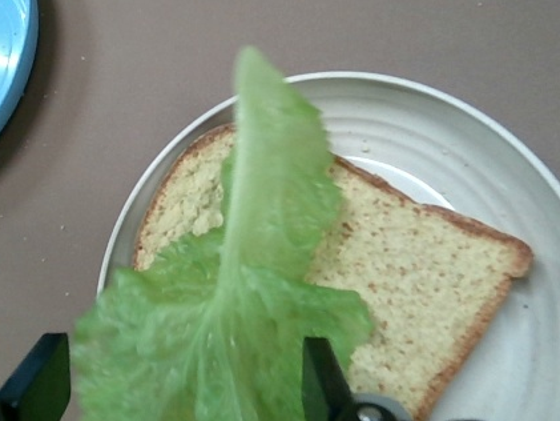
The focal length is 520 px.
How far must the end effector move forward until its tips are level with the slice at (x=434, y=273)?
2.3 centimeters.
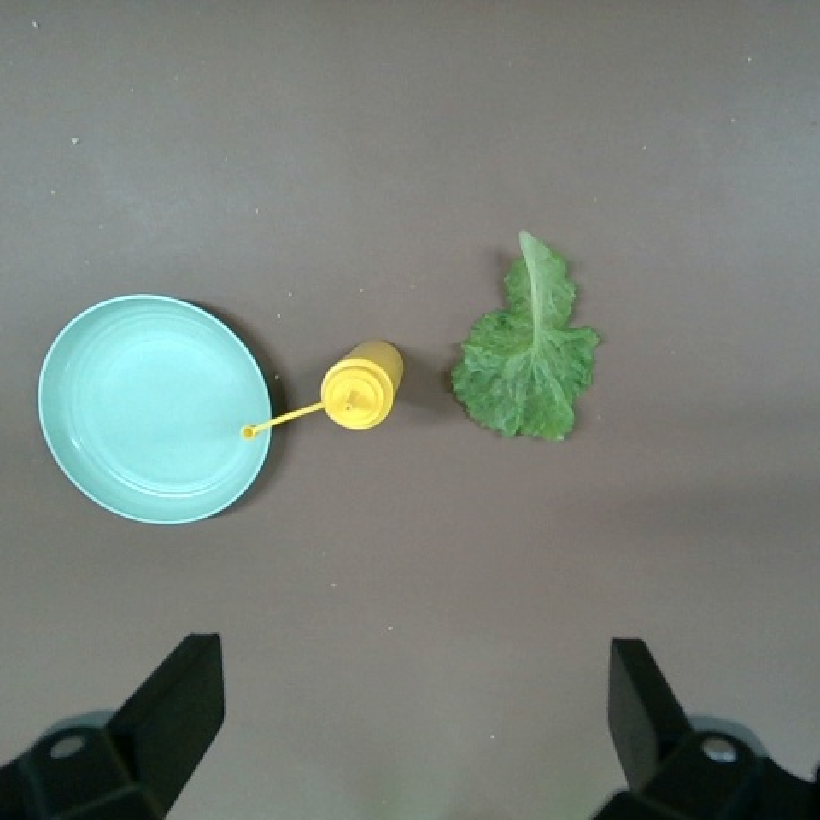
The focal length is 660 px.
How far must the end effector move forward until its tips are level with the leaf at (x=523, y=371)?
39.3 centimeters.
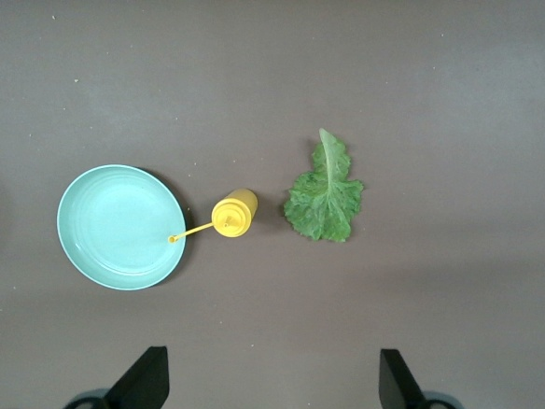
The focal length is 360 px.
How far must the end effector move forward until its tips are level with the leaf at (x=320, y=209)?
39.9 centimeters.
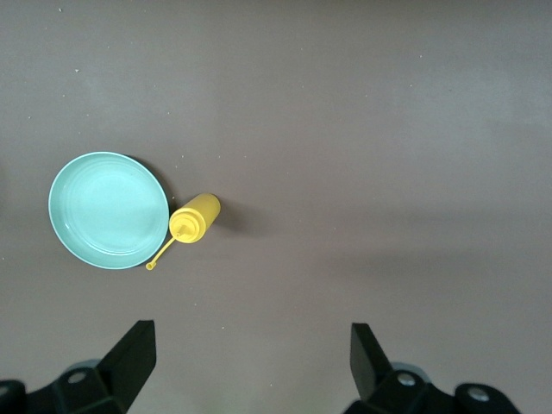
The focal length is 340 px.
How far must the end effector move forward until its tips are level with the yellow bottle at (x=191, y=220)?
26.7 centimeters.
